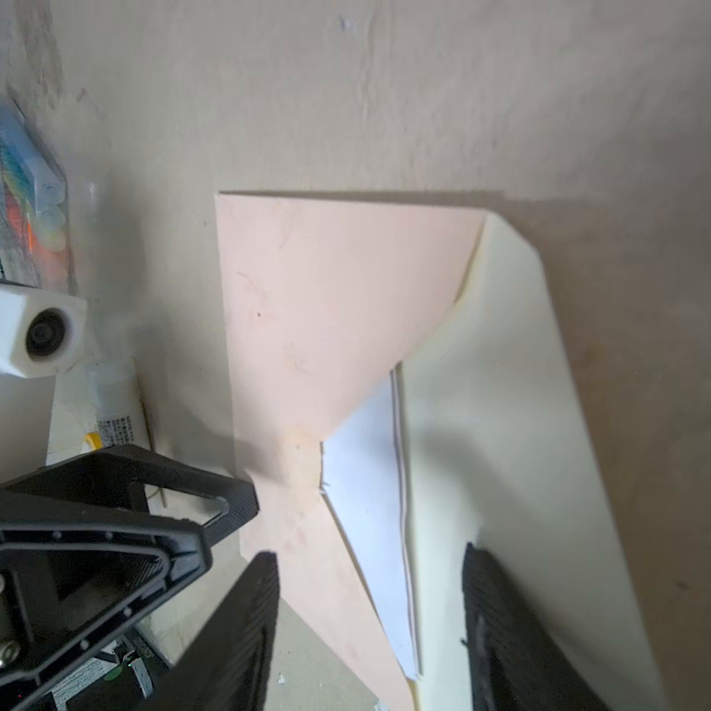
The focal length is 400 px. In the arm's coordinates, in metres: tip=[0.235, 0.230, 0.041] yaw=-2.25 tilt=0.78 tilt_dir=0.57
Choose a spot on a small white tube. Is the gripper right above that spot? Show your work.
Small white tube: pixel (120, 401)
Spot straight below the gripper: (429, 525)
Gap right in the image ≈ -0.211 m
Gap up in the image ≈ -0.015 m (measured parallel to the ground, though from here the point appears above the landing spot)
Image right, in the arm's axes = (cos(yaw), sin(yaw)) = (cos(-2.25), sin(-2.25)) = (-0.628, -0.778)
Image up, in the arm's axes = (-sin(yaw), cos(yaw)) = (0.778, -0.628)
Move = gap right × image right + gap up × image up = -0.211 × (-0.628, -0.778) + (-0.015) × (0.778, -0.628) = (0.121, 0.174) m
Goal = tip + move = (0.235, 0.230) + (0.121, 0.174) = (0.356, 0.404) m
Length of the move = √(0.121² + 0.174²) = 0.212 m
Lined up (within 0.02 m)? 0.212 ≥ 0.02, so no
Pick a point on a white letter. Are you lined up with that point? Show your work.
White letter: pixel (365, 481)
Spot straight below the gripper: (429, 525)
Gap right in the image ≈ -0.024 m
Gap up in the image ≈ 0.004 m
Image right, in the arm's axes = (cos(yaw), sin(yaw)) = (cos(-2.25), sin(-2.25)) = (-0.628, -0.778)
Image up, in the arm's axes = (-sin(yaw), cos(yaw)) = (0.778, -0.628)
Move = gap right × image right + gap up × image up = -0.024 × (-0.628, -0.778) + 0.004 × (0.778, -0.628) = (0.018, 0.016) m
Goal = tip + move = (0.235, 0.230) + (0.018, 0.016) = (0.253, 0.246) m
Length of the move = √(0.018² + 0.016²) = 0.024 m
Lined up (within 0.02 m)? 0.024 ≥ 0.02, so no
